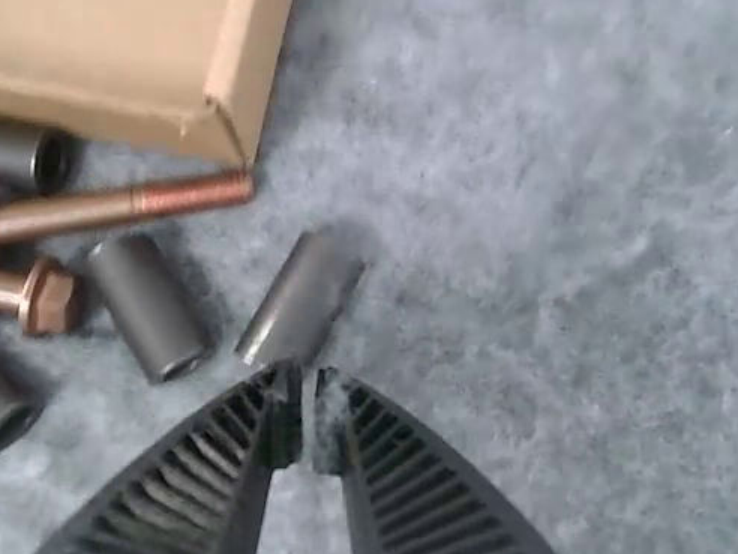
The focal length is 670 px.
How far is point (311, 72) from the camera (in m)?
0.184
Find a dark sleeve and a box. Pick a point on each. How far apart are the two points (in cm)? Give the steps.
Dark sleeve: at (303, 298), depth ~ 15.8 cm
Box: at (260, 18), depth ~ 15.1 cm
Difference across the image ~ 6.3 cm
Depth difference = 15.8 - 15.1 = 0.7 cm
Straight-line distance = sqrt(difference across the image**2 + depth difference**2) = sqrt(6.3**2 + 0.7**2) = 6.3 cm
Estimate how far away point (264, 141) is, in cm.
18.1
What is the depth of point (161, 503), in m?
0.091
